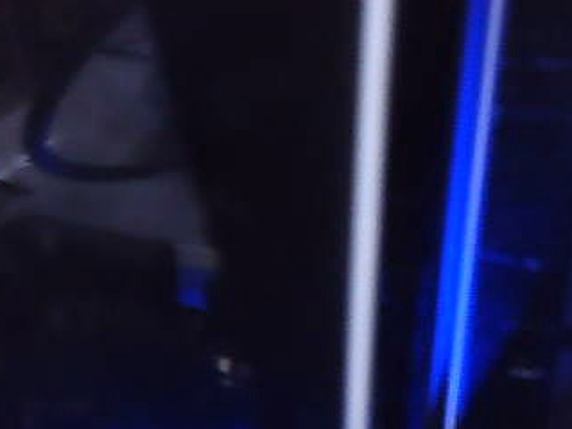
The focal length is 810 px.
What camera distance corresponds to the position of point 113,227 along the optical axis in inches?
2.16

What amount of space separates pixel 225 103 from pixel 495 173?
0.128 ft

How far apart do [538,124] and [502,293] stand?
0.060 ft

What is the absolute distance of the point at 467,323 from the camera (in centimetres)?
8.7

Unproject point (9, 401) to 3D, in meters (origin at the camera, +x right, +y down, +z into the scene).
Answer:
(-0.020, 0.013, 0.059)

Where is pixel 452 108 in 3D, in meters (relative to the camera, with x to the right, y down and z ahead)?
(0.016, -0.010, 0.080)

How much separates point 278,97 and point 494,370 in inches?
2.00

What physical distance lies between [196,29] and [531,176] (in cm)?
4.4

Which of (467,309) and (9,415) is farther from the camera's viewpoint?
(467,309)

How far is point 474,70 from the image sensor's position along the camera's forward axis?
7.8 centimetres

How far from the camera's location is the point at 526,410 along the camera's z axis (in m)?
0.090

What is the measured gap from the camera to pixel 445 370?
91 mm

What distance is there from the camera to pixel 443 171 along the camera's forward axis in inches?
3.26

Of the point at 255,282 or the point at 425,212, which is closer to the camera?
the point at 255,282

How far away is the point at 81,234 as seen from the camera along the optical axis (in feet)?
0.181

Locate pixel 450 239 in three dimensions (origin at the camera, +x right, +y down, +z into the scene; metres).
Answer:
(0.017, 0.003, 0.085)

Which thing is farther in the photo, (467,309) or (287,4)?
(467,309)

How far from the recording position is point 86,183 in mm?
54

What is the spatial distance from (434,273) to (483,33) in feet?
0.085

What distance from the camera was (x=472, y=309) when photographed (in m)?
0.086
